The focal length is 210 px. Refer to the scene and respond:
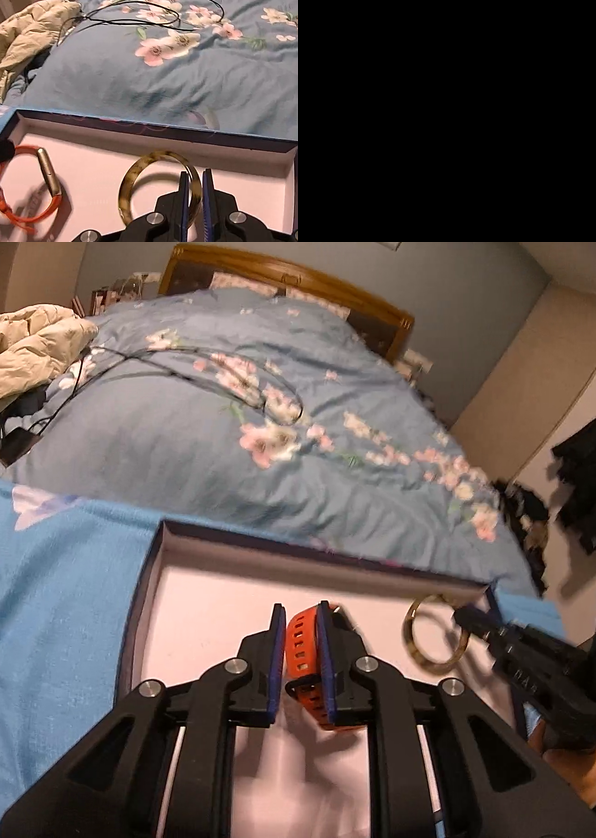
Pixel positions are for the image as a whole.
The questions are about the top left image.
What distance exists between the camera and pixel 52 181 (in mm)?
145

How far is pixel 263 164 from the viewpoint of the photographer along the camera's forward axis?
129 mm

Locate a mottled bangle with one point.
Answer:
(137,173)

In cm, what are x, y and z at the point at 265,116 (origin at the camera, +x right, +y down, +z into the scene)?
(16.3, -0.7, 26.8)

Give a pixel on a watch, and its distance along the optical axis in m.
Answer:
(30, 191), 0.185 m

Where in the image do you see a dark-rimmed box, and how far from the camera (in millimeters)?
[296,163], 108 millimeters

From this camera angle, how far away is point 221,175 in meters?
0.141

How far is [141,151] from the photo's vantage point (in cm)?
17.1

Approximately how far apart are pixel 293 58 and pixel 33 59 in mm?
802

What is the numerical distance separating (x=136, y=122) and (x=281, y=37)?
450 mm

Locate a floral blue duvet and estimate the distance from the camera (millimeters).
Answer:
(244,80), 310 millimeters

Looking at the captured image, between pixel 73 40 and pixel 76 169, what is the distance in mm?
400

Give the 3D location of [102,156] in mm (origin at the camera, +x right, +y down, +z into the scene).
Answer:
(-42, 31, 185)

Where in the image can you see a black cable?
(158, 11)

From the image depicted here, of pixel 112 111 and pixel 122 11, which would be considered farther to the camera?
pixel 122 11

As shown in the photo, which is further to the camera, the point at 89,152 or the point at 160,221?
the point at 89,152

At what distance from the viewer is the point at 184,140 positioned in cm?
14.7

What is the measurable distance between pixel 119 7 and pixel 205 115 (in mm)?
422

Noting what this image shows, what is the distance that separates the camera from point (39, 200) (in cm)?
17.5

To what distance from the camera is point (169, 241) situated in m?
0.065

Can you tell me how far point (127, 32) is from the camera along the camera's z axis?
0.444 meters

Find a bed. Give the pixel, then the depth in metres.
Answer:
(262, 66), 0.334 metres

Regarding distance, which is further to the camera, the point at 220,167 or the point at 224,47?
the point at 224,47
